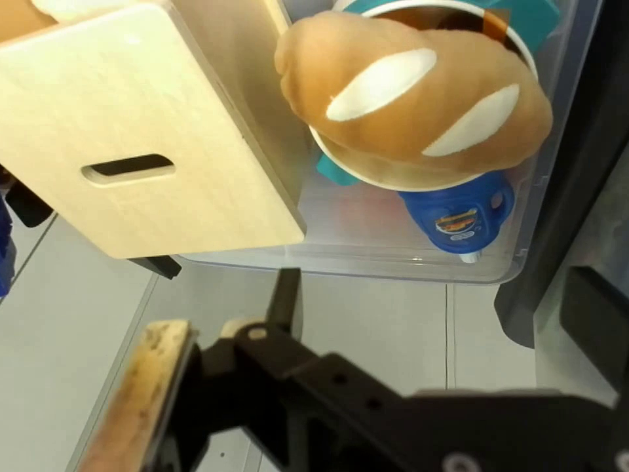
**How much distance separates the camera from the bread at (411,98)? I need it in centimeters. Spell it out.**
twenty centimetres

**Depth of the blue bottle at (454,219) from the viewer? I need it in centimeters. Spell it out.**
thirty-five centimetres

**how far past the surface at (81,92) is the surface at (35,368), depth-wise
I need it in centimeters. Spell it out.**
eighty-eight centimetres

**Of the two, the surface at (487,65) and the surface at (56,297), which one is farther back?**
the surface at (56,297)

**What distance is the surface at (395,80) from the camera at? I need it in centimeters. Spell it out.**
twenty centimetres

